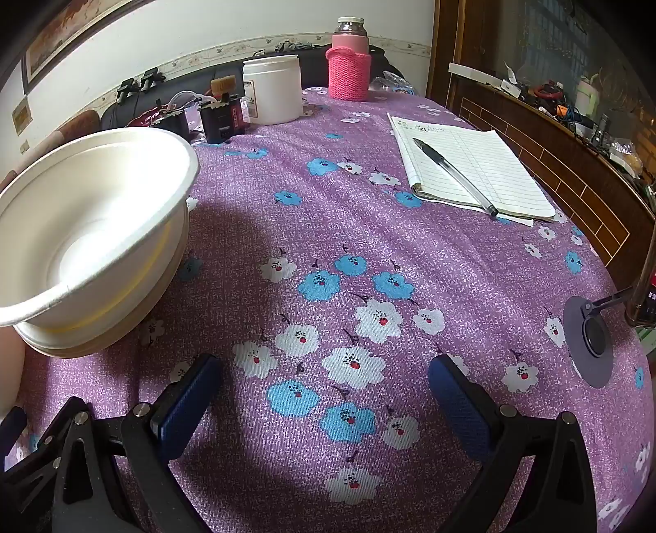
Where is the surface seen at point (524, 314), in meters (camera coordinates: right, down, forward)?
(0.129, 0.020, 0.123)

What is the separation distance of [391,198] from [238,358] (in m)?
0.159

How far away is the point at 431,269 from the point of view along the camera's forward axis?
14.5 cm

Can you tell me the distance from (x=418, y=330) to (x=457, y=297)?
35mm

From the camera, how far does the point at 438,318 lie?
4.99 inches

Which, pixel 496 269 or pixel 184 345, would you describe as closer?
pixel 184 345

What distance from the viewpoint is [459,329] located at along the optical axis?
0.122 m

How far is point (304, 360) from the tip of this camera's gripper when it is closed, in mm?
17

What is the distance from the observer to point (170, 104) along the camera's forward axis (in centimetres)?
26.0

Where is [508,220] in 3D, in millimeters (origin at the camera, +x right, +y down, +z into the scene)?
(172, -58, 183)

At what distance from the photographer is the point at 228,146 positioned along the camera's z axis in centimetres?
25.9

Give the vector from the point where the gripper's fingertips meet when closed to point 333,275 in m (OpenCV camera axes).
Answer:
(0.005, -0.041, 0.014)

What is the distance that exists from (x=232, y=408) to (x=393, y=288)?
10.5cm

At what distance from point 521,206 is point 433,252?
14.4 cm

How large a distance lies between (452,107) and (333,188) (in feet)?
4.491

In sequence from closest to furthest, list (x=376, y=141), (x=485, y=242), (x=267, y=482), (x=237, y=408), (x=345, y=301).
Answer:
(x=267, y=482) < (x=237, y=408) < (x=345, y=301) < (x=485, y=242) < (x=376, y=141)

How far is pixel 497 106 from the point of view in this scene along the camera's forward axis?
0.641 metres

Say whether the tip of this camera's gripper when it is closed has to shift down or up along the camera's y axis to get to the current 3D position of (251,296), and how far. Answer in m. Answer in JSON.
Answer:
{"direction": "up", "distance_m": 0.029}

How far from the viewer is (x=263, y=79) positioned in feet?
0.819

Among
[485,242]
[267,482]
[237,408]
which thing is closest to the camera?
[267,482]

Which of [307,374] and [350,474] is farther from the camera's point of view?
[307,374]

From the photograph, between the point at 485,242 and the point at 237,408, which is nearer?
the point at 237,408

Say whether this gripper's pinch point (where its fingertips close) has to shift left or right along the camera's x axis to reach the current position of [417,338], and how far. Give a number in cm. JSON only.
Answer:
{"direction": "right", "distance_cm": 4.7}

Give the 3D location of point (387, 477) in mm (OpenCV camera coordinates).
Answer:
(27, 83, 81)

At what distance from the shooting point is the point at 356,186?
19.5 centimetres

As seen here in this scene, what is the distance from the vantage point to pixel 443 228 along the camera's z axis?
6.64 inches

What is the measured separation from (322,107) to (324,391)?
0.426m
